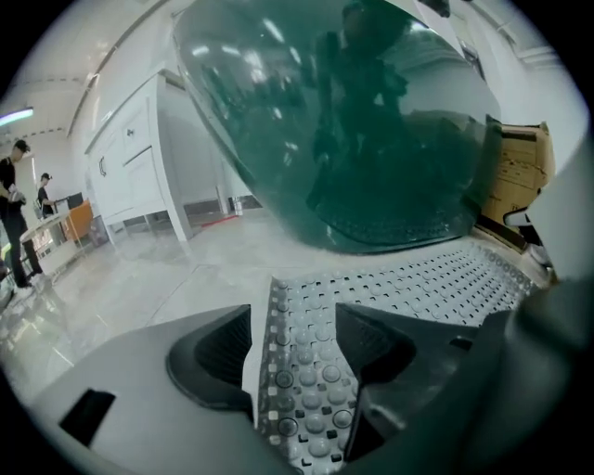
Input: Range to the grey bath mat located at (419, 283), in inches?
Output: Roughly 8.8 in
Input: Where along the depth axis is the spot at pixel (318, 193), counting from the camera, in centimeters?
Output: Roughly 28.1 cm
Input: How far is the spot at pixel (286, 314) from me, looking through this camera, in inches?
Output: Roughly 8.3 in
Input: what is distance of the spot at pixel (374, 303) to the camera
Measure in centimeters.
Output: Roughly 20.5 cm
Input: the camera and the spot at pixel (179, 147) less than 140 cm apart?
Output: Yes
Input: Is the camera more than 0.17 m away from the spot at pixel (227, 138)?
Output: Yes
